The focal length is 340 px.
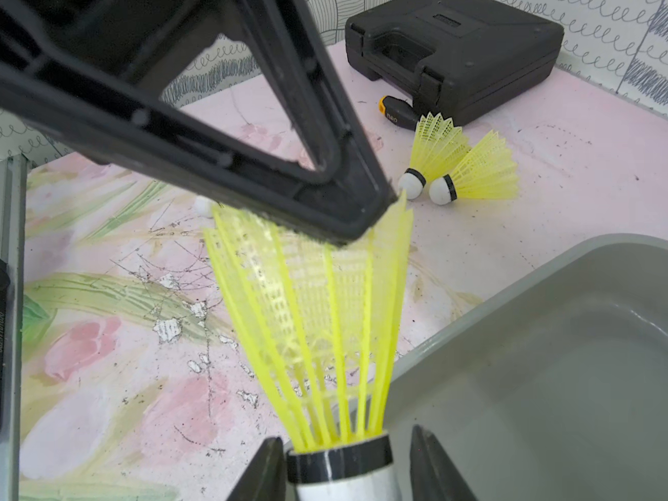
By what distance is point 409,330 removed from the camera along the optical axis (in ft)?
0.933

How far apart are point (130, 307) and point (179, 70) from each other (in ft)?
1.001

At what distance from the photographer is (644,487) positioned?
0.201 metres

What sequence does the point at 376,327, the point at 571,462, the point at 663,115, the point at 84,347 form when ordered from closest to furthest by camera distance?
the point at 376,327, the point at 571,462, the point at 84,347, the point at 663,115

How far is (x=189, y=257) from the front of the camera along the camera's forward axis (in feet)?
1.190

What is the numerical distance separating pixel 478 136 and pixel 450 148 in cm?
9.0

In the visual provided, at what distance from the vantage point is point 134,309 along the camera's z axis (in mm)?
334

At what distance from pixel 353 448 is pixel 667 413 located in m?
0.270

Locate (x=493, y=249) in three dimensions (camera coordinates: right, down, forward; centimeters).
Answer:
(15.1, -0.1, 32.0)

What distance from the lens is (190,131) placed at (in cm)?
6.4

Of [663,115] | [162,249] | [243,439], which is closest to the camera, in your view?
[243,439]

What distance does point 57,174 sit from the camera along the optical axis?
481mm

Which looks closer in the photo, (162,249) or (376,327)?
(376,327)

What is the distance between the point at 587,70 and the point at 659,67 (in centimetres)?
8.7

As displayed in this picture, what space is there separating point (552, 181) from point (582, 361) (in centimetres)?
18.9

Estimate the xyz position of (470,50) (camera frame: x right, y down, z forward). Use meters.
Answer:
(0.162, -0.219, 0.404)

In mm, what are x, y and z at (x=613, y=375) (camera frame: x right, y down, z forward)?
(202, 84, 239)

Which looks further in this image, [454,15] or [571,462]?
[454,15]

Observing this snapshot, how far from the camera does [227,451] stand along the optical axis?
251mm

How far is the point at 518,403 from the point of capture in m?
0.237

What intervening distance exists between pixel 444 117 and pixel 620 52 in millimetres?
253

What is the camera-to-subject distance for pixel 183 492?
9.41 inches

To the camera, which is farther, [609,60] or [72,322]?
[609,60]
